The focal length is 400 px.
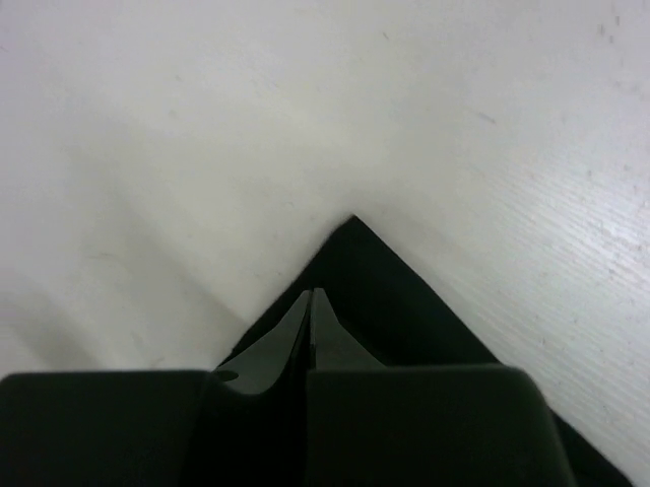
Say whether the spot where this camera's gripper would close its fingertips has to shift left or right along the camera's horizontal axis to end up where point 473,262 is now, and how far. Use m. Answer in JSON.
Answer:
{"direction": "right", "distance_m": 0.088}

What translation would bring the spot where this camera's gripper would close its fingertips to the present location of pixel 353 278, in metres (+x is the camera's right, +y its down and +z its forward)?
(0.021, -0.001, 0.089)

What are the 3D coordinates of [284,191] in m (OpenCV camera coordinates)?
(-0.027, -0.036, 0.261)

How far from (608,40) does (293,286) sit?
21.8cm

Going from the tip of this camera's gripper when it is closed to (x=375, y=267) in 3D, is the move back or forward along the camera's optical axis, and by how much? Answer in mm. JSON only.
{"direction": "forward", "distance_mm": 87}

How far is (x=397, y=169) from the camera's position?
0.236 meters

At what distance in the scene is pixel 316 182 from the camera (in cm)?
25.3

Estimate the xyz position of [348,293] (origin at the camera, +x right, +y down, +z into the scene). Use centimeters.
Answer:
(1.3, 2.8, 23.9)

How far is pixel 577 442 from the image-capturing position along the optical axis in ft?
0.687

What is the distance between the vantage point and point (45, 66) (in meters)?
0.326

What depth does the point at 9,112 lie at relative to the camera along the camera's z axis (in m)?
0.344

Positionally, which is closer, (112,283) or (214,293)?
(214,293)

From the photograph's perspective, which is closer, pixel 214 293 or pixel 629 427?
pixel 629 427

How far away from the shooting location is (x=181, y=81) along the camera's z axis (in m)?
0.283

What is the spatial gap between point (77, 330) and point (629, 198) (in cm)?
39.6

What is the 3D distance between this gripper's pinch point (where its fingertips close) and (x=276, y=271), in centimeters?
12.0

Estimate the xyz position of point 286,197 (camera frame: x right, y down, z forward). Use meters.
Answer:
(-0.026, -0.032, 0.260)

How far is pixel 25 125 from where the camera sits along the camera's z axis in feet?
1.108

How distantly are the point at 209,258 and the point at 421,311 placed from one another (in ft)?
0.496

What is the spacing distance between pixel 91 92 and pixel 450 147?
10.89 inches

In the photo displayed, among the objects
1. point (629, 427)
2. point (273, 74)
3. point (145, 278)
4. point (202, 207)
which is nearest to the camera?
point (629, 427)

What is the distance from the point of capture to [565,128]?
0.206 meters

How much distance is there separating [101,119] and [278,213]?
0.171 m

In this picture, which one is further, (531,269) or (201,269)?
(201,269)

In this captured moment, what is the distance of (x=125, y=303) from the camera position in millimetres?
312

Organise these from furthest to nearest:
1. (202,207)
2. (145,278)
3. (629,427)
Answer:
(145,278)
(202,207)
(629,427)

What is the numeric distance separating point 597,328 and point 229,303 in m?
0.223
